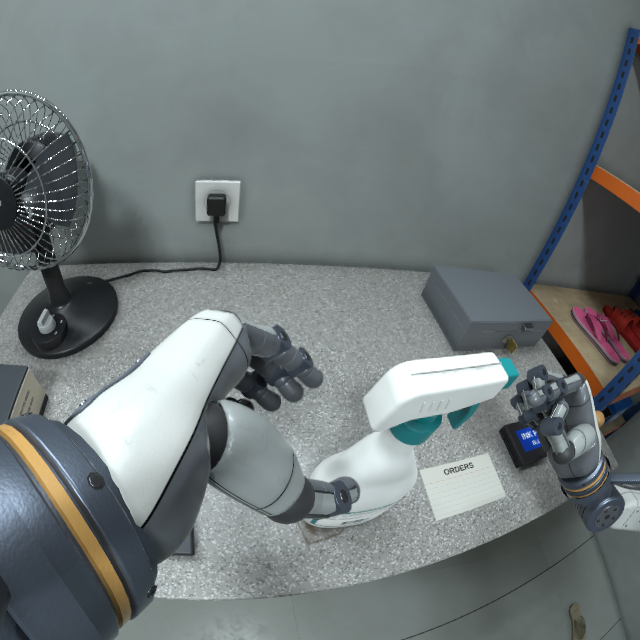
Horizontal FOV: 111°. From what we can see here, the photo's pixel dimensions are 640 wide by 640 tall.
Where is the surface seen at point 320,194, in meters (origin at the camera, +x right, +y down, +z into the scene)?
(0.001, -0.241, 0.604)

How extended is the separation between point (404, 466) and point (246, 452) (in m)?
0.179

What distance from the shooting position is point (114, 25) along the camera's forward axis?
29.9cm

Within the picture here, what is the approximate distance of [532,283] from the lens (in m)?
0.844

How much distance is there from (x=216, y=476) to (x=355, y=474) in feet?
0.586

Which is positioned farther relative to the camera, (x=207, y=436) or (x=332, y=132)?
(x=332, y=132)

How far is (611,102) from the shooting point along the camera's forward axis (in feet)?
1.523

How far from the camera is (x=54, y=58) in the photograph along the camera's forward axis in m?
0.297

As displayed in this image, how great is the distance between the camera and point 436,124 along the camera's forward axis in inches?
20.80

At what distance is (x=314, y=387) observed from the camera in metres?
0.207

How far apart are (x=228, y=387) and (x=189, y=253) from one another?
60.0 cm

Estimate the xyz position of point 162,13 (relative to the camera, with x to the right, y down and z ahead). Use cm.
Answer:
(-24.5, -47.6, 31.1)

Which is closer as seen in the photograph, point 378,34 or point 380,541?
point 380,541

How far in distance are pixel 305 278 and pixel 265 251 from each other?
0.102 m

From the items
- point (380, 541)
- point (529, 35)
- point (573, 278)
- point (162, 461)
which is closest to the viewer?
point (162, 461)

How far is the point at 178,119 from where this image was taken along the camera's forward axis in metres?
0.449

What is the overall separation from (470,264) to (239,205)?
0.590 metres

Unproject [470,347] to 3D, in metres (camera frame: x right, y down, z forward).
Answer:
(0.290, 0.053, 0.589)

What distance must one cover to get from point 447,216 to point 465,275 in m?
0.145

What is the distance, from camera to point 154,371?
88mm

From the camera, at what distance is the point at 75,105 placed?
37.2 centimetres

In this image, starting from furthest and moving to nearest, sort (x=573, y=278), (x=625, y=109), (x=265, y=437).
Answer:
(x=573, y=278) > (x=625, y=109) > (x=265, y=437)

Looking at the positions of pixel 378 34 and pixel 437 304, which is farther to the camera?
pixel 437 304
